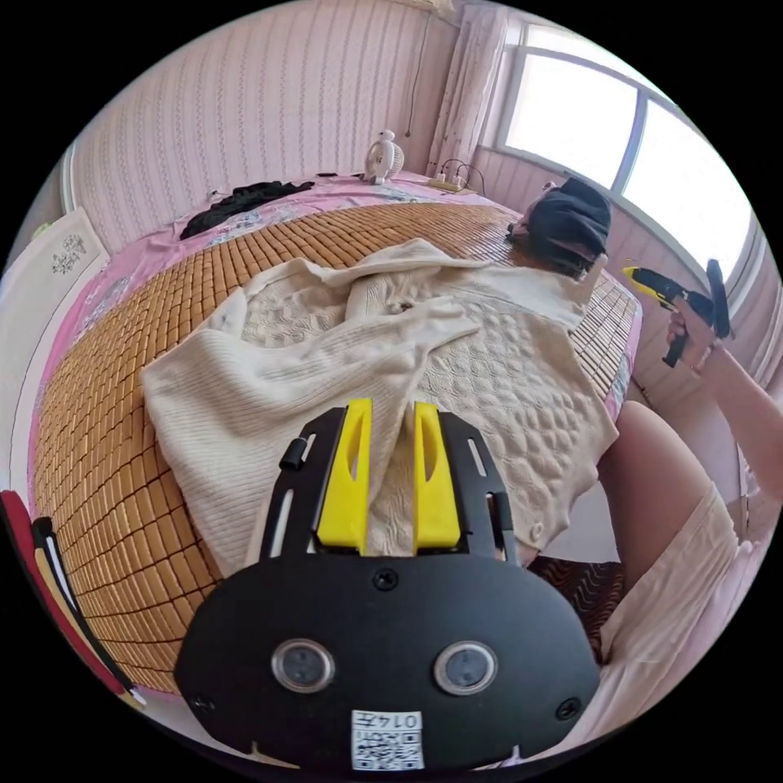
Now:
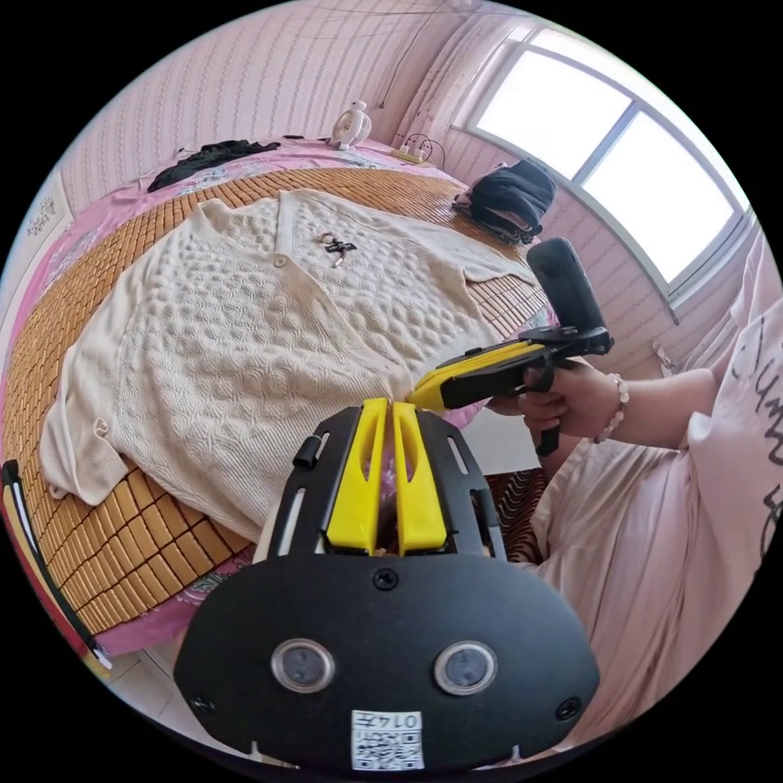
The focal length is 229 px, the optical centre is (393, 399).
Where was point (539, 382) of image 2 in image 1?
moved
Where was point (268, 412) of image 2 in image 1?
hidden
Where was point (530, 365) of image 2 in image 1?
moved
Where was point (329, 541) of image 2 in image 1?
on the gripper
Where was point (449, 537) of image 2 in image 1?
on the gripper
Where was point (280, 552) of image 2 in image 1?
on the gripper
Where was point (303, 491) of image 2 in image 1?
on the gripper
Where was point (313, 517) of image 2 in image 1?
on the gripper
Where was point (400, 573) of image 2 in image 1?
on the gripper
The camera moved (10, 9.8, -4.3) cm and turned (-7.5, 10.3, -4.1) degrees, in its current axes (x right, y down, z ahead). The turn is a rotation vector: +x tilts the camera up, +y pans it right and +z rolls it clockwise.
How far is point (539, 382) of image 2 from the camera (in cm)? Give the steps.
Same point in image 1: it moved, so can't triangulate
Estimated depth ≈ 14.1 cm
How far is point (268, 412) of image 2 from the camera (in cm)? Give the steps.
Same point in image 1: hidden, so can't triangulate
Estimated depth ≈ 20.8 cm
